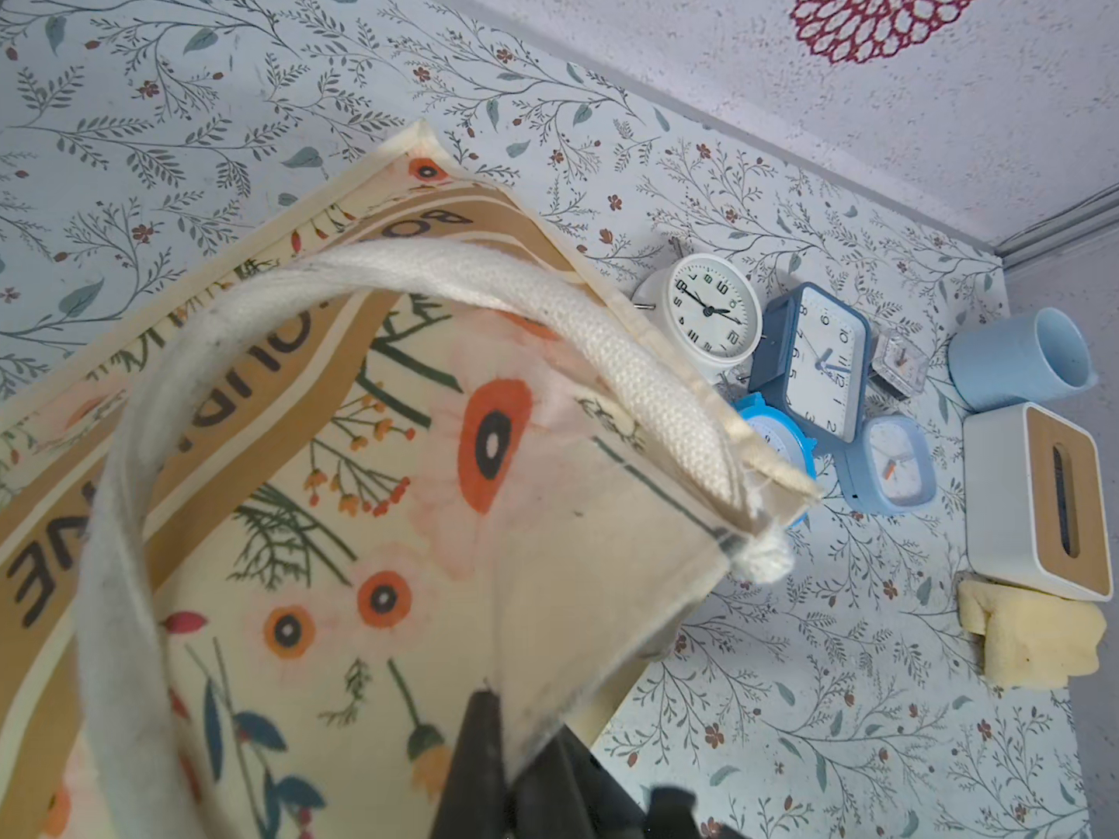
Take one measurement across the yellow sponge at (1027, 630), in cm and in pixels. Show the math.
Real size ~ 9.3 cm
Edge pixels: (1015, 686), (1036, 591)
Size in the image = sqrt((1036 - 1015)**2 + (686 - 591)**2) = 97 px
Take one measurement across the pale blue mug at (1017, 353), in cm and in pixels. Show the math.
Real size ~ 8.9 cm
Edge pixels: (1008, 318), (1030, 400)
Size in the image = sqrt((1030 - 1008)**2 + (400 - 318)**2) = 85 px
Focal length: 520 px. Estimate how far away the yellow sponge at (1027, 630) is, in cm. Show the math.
Distance = focal length * real size / size in the image = 520 * 9.3 / 97 = 49.9 cm
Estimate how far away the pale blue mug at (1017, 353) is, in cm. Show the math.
Distance = focal length * real size / size in the image = 520 * 8.9 / 85 = 54.4 cm
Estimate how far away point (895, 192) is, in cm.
68.0
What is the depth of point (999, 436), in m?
0.574
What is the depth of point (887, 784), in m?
0.463
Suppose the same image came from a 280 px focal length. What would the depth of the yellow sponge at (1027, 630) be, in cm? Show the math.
Distance = focal length * real size / size in the image = 280 * 9.3 / 97 = 26.8 cm
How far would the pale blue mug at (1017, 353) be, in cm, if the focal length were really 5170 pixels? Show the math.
Distance = focal length * real size / size in the image = 5170 * 8.9 / 85 = 541.3 cm
